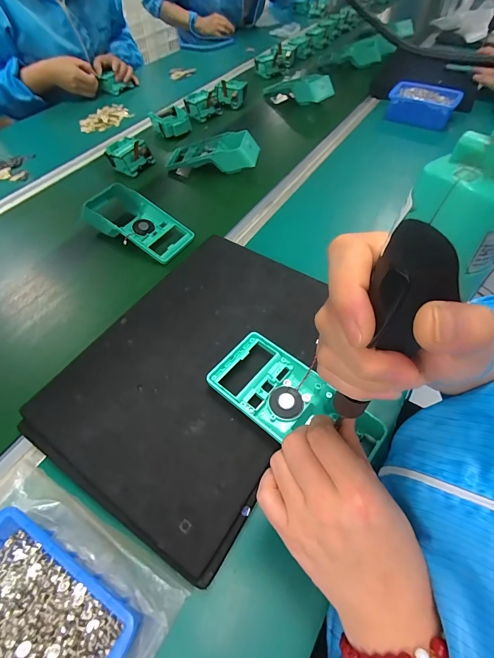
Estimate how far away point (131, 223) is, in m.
0.520
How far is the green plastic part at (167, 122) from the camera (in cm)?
77.1
